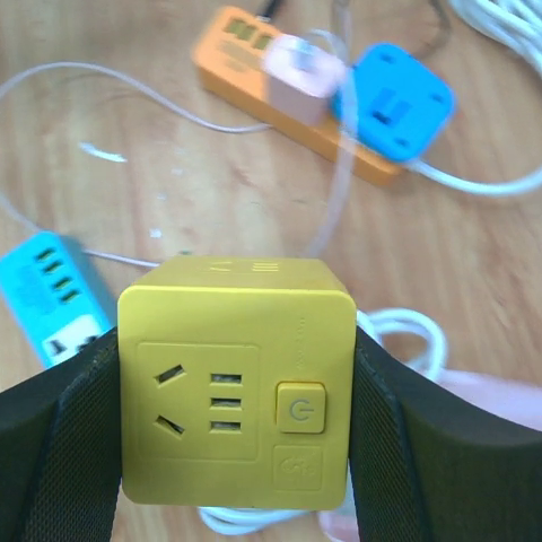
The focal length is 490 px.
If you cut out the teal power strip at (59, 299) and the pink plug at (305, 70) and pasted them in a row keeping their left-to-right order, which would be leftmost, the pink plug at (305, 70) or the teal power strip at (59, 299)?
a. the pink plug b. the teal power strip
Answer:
b
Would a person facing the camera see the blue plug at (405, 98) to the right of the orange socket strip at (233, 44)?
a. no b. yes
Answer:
a
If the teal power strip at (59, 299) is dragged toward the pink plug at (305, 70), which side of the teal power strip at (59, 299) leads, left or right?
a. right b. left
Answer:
a
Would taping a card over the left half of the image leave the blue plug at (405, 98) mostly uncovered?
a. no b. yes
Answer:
b
